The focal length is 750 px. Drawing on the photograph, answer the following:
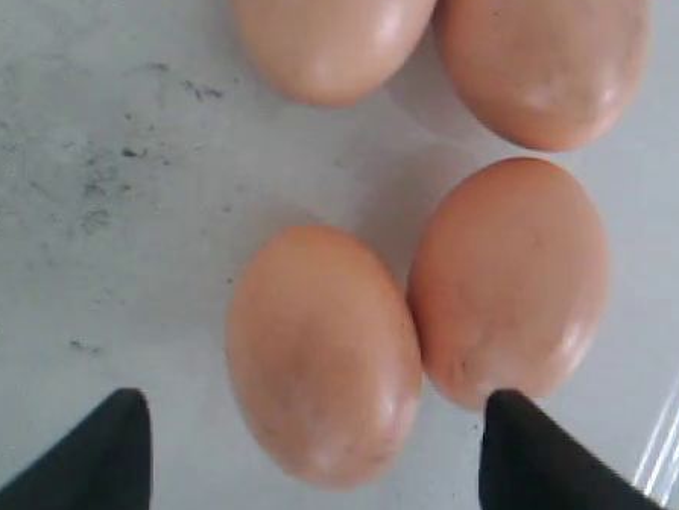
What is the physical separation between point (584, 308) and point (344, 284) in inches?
1.92

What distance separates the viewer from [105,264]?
0.579 ft

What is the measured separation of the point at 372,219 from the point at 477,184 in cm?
3.9

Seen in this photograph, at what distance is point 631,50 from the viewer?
0.15 meters

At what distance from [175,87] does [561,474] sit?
123 mm

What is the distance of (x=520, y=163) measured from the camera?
16.0cm

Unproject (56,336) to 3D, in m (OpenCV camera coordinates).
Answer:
(-0.067, 0.019, 0.177)

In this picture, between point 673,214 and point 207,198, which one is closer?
point 207,198

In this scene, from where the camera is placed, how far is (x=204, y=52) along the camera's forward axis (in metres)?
0.17

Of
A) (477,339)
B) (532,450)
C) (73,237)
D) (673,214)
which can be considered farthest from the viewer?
(673,214)

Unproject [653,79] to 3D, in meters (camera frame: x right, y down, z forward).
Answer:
(0.084, -0.047, 0.202)

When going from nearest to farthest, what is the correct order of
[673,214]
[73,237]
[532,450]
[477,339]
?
[532,450] < [477,339] < [73,237] < [673,214]

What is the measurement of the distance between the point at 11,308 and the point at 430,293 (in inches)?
3.80

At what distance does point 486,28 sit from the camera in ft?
0.47

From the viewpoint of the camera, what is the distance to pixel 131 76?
0.559 feet

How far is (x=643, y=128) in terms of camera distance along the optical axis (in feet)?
0.67

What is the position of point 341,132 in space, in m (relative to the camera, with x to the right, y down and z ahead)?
(0.000, -0.030, 0.185)

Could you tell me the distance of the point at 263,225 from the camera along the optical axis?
0.18 m

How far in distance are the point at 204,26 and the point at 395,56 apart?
2.12 inches

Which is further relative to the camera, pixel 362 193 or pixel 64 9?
pixel 362 193

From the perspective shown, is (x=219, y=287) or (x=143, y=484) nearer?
(x=143, y=484)

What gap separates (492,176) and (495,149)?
0.04 m

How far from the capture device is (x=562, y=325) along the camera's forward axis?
15.0 cm
